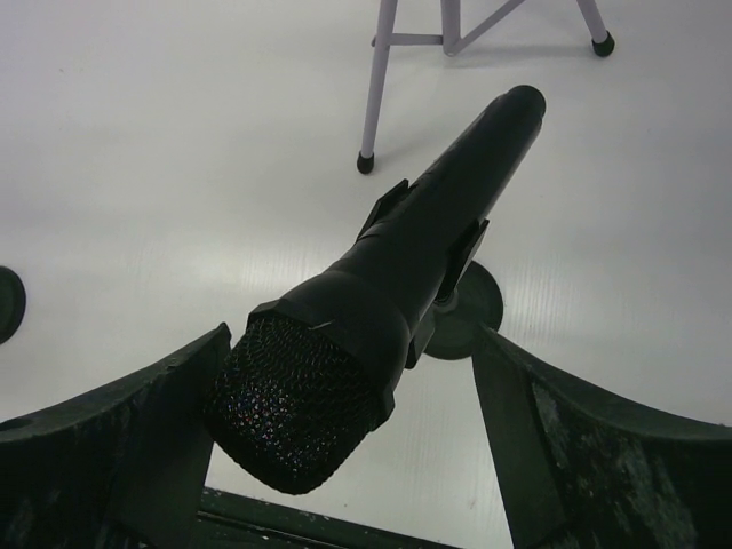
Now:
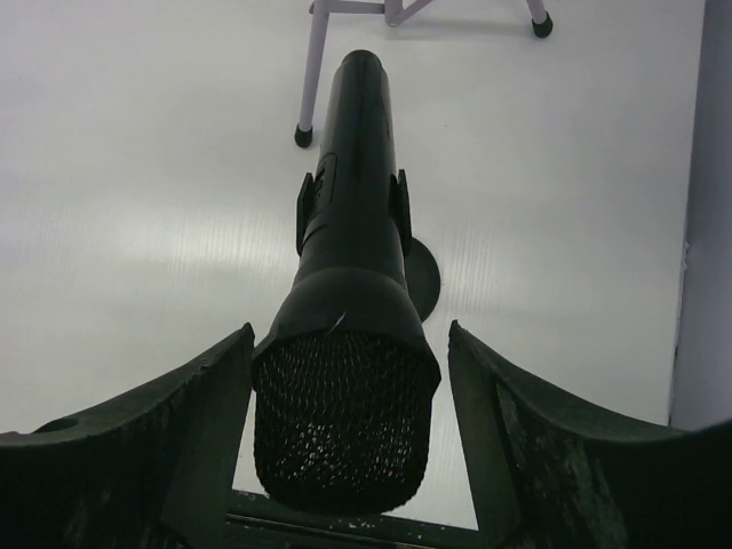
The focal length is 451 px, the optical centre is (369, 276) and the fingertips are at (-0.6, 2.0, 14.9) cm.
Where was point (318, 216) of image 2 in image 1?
[381, 224]
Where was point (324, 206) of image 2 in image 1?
[393, 217]
